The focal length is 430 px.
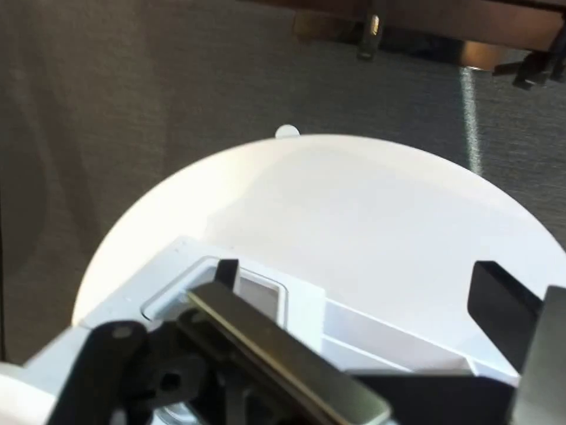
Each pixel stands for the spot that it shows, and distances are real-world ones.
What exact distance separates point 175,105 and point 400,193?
3.509 feet

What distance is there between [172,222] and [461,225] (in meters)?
0.49

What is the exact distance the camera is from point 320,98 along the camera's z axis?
143.7 centimetres

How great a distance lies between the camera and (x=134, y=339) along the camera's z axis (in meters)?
0.10

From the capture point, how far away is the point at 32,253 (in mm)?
1786

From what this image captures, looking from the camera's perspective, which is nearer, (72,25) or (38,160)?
(72,25)

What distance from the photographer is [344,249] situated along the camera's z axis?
720 millimetres

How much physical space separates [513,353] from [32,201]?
1919 mm

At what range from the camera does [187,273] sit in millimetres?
601

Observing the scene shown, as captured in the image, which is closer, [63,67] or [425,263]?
[425,263]

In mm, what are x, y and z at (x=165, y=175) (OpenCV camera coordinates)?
(-437, -140, 1607)

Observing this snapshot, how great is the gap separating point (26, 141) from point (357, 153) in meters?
1.48

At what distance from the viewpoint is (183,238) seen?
0.69 meters

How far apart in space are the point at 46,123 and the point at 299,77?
38.29 inches

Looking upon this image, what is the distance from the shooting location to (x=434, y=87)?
4.451 ft

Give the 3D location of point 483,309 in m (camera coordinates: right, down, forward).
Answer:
(0.071, 0.034, 0.154)

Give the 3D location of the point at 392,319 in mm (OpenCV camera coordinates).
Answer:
(182, 178, 720)

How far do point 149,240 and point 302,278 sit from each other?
28.8 centimetres

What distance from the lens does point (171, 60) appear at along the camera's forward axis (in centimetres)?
148.8

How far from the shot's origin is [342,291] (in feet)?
2.38

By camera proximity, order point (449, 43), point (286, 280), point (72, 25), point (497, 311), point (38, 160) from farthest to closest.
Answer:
point (38, 160)
point (72, 25)
point (449, 43)
point (286, 280)
point (497, 311)

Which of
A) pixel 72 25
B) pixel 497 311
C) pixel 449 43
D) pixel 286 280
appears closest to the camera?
pixel 497 311
